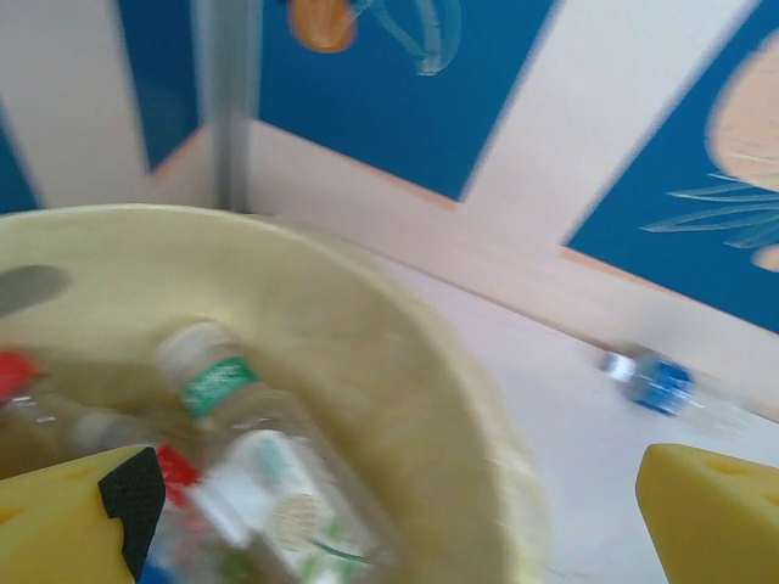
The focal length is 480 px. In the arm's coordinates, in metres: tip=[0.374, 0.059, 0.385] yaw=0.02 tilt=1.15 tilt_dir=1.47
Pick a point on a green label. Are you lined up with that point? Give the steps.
Green label: pixel (219, 383)
Where the gripper would land, going straight down: (310, 579)
Error right in the picture ≈ -0.055 m
Error up in the picture ≈ 0.087 m
Picture right, in the arm's axes = (cos(yaw), sin(yaw)) = (cos(0.02), sin(0.02)) = (1.000, 0.020)
Picture up, in the arm's axes = (-sin(yaw), cos(yaw)) = (-0.020, 1.000)
Move = error right * picture right + error up * picture up = -0.055 * (1.000, 0.020) + 0.087 * (-0.020, 1.000) = (-0.057, 0.086) m
Target = tip + move = (0.374, 0.059) + (-0.057, 0.086) = (0.317, 0.145) m
Length of the move = sqrt((-0.057)^2 + 0.086^2) = 0.103 m
Lined up (within 0.02 m)? 0.103 >= 0.02, so no
